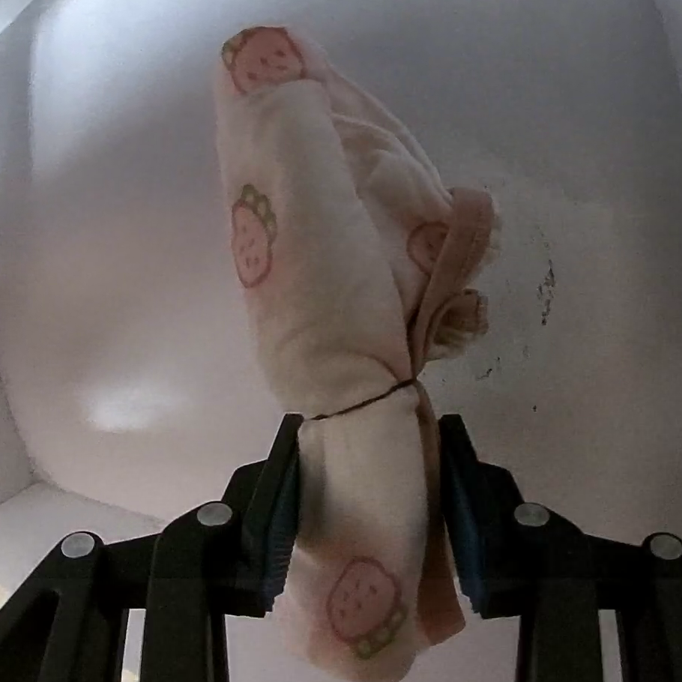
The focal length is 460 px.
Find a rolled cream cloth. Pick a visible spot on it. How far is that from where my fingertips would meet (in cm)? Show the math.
Where the fingertips would meet: at (373, 429), depth ≈ 12.9 cm
Rolled cream cloth: at (299, 231), depth ≈ 8.4 cm
Forward = object depth - fingertip depth = 8.4 - 12.9 = -4.5 cm
Right of the fingertips ≈ -1.4 cm
Down from the fingertips ≈ -4.9 cm
Straight-line distance = sqrt(forward^2 + right^2 + down^2) = sqrt((-4.5)^2 + (-1.4)^2 + (-4.9)^2) = 6.8 cm
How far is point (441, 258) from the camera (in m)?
0.09
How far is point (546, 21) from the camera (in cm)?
11.1
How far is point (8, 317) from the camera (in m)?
0.22
